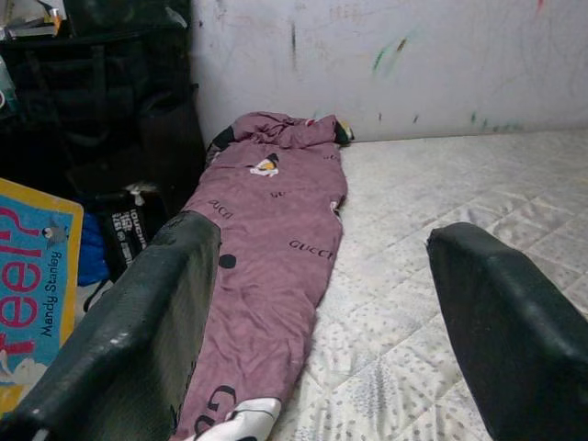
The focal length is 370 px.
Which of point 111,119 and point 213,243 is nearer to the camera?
point 213,243

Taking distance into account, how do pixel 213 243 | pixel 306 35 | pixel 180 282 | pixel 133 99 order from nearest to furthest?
pixel 180 282, pixel 213 243, pixel 133 99, pixel 306 35

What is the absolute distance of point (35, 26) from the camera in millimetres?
1273

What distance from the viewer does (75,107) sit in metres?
1.013

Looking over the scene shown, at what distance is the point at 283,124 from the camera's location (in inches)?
51.38

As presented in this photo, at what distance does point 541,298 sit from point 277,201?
0.893 m

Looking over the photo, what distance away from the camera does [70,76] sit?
978 millimetres

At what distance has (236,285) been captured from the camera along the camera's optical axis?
696 millimetres

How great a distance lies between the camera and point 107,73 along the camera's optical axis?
961 millimetres

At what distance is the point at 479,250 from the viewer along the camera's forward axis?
8.0 cm

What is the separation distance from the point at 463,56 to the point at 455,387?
1039 mm

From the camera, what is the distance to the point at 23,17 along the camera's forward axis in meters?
1.242

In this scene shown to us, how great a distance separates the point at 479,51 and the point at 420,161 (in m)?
0.394

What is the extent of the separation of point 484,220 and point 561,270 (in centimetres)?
19.1

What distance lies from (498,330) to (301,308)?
0.560 meters

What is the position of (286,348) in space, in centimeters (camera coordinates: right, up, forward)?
(-1.2, -19.2, 53.6)

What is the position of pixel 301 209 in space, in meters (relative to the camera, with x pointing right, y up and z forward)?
(0.017, 0.014, 0.900)

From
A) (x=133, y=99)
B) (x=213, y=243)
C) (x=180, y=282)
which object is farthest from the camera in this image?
(x=133, y=99)

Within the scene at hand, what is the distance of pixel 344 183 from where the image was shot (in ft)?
3.309

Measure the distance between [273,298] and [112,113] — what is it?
2.375 ft

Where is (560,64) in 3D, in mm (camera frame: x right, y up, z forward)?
(805, 457, 1126)

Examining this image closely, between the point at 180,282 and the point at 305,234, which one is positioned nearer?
the point at 180,282

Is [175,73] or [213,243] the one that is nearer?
[213,243]
